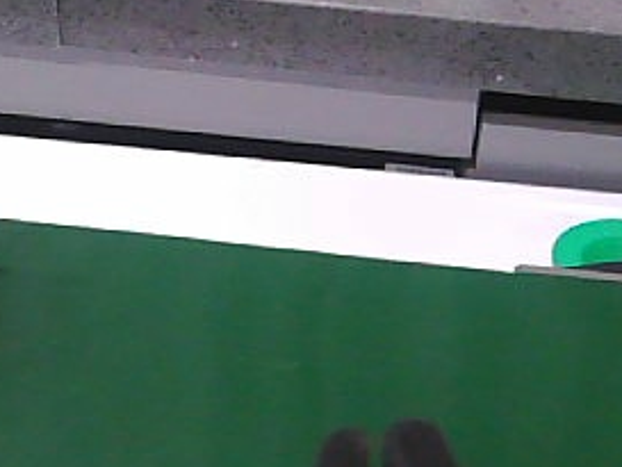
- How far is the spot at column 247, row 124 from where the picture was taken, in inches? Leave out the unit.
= 24.3
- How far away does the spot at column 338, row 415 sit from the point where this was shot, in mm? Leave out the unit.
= 352
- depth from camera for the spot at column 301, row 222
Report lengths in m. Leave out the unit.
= 0.570
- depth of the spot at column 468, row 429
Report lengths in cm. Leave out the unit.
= 34.8
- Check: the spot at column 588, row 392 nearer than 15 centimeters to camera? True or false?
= False.
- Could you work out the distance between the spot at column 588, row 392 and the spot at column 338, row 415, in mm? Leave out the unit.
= 83
